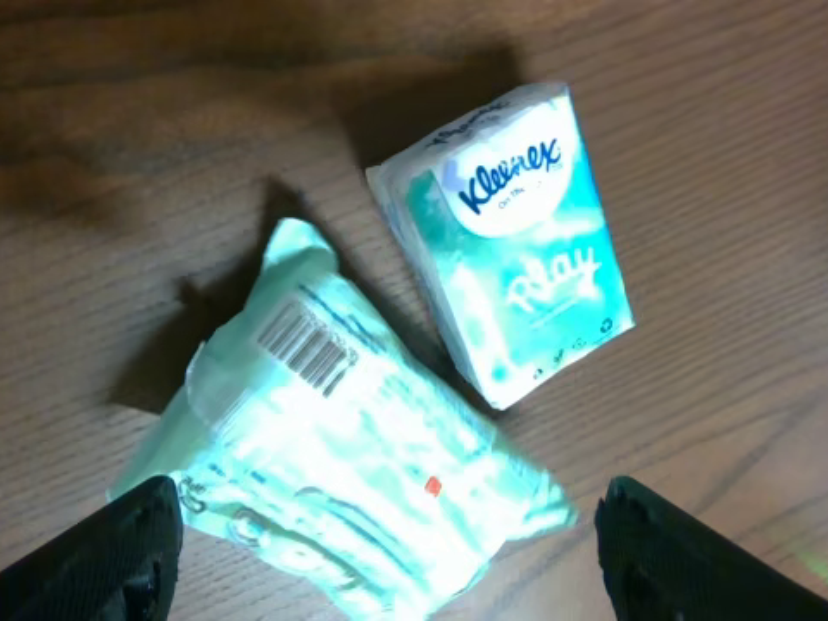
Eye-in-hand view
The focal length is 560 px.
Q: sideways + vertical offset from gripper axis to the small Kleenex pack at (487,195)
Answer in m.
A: right 0.025, up 0.038
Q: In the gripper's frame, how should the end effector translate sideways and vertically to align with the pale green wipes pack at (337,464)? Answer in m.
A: left 0.011, down 0.021
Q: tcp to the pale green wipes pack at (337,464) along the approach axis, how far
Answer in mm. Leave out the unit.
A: 35
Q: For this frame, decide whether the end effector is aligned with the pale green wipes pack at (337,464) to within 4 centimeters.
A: Yes.
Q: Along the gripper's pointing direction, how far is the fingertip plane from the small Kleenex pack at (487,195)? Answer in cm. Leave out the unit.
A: 6.0
